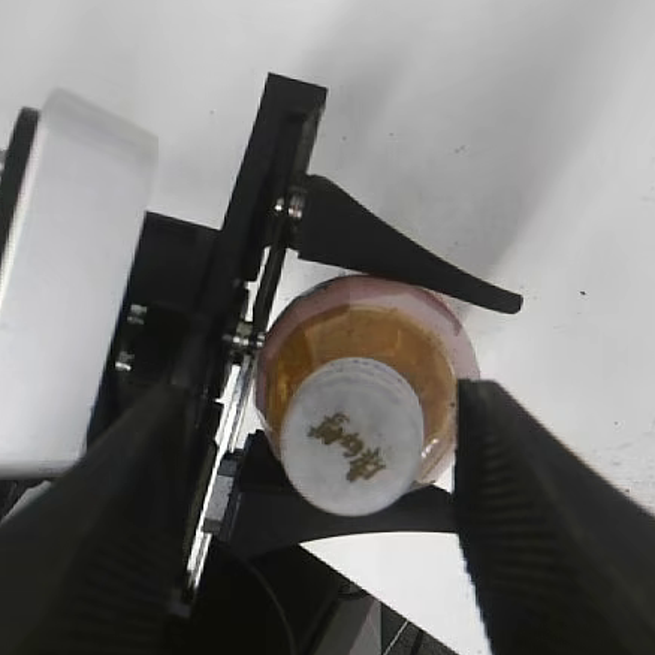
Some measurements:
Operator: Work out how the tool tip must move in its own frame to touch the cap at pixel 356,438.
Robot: 0.7 cm right / 1.8 cm down / 2.4 cm forward.
